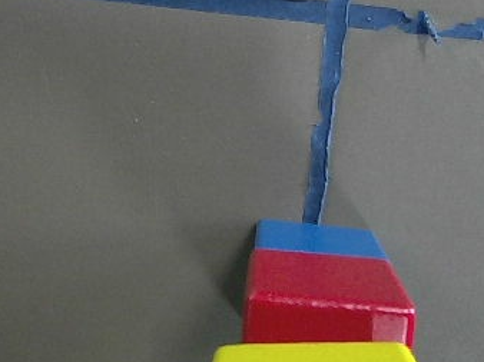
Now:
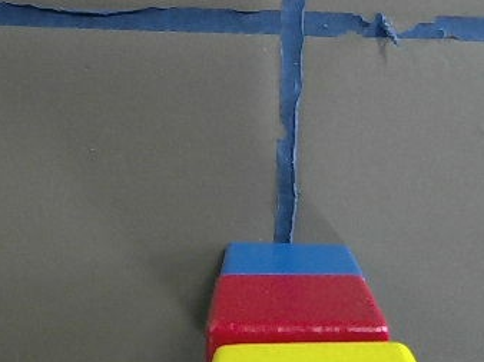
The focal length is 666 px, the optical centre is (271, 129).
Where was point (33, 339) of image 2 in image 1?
[67, 296]
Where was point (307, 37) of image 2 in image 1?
[350, 29]
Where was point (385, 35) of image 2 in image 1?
[426, 32]
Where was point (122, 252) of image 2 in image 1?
[157, 220]
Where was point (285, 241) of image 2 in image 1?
[313, 221]
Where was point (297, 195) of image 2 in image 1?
[328, 179]
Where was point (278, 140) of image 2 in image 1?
[314, 126]
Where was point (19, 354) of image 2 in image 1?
[53, 308]
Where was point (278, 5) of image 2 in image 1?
out of view
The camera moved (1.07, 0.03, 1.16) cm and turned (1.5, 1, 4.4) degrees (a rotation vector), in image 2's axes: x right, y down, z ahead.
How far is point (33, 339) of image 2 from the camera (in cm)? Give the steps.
Same point in image 1: (67, 296)
Lens distortion: small
Corrected for the turn = (67, 296) rotated by (-1.5, -1, -4.4) degrees = (67, 331)
Parallax in x = 67 − 33 = 34 px
Pixels from centre = 67 − 271 = -204 px
Depth = (focal length × move right − pixels from centre × move ahead) / parallax = (666 × 1.07 − (-204) × 1.16) / 34 = (712.62 − (-236.64)) / 34 = 949.26 / 34 = 27.9 cm
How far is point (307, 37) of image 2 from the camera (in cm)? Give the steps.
Same point in image 1: (350, 29)
Lens distortion: small
Corrected for the turn = (350, 29) rotated by (-1.5, -1, -4.4) degrees = (331, 42)
Parallax in x = 331 − 307 = 24 px
Pixels from centre = 331 − 271 = 60 px
Depth = (focal length × move right − pixels from centre × move ahead) / parallax = (666 × 1.07 − 60 × 1.16) / 24 = (712.62 − 69.6) / 24 = 643.02 / 24 = 26.8 cm
